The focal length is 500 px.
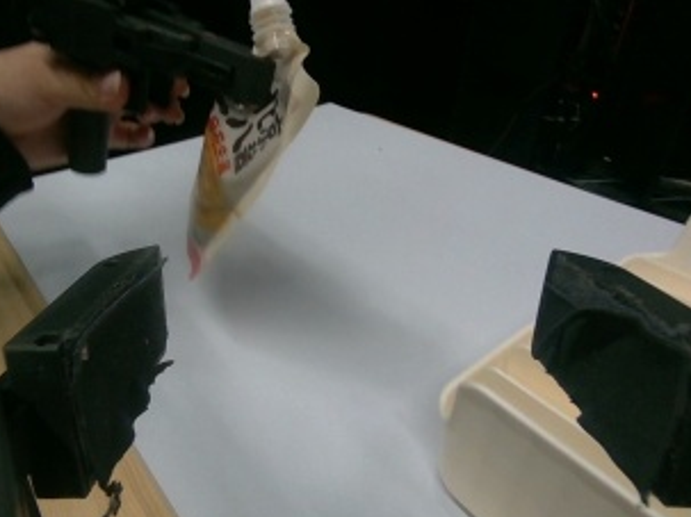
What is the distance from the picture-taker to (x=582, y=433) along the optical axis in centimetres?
20.7

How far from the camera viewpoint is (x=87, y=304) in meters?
0.068

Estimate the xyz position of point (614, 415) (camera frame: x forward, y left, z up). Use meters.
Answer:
(0.081, -0.041, -0.024)

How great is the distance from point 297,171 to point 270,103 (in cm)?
31.8

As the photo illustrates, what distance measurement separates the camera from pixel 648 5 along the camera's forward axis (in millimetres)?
1844

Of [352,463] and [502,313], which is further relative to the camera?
[502,313]

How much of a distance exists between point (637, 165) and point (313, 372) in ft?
6.972

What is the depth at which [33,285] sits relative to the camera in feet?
1.211

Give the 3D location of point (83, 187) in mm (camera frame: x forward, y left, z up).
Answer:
(511, 284, 77)

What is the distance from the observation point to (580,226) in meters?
0.485

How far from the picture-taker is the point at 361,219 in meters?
0.477

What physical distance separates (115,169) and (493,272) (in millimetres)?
428

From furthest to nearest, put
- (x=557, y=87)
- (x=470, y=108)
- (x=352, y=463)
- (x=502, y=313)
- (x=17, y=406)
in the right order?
(x=557, y=87) > (x=470, y=108) > (x=502, y=313) > (x=352, y=463) > (x=17, y=406)

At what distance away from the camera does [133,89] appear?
0.825 feet

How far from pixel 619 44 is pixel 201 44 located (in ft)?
6.919

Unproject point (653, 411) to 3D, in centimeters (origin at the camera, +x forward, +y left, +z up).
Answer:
(7.3, -4.3, -2.1)

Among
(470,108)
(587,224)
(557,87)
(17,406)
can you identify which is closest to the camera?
(17,406)

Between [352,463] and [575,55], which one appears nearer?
[352,463]

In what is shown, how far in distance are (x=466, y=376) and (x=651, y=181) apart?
6.144ft

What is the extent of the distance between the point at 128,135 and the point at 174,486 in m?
0.209

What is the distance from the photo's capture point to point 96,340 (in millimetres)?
66

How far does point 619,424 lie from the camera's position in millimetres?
80
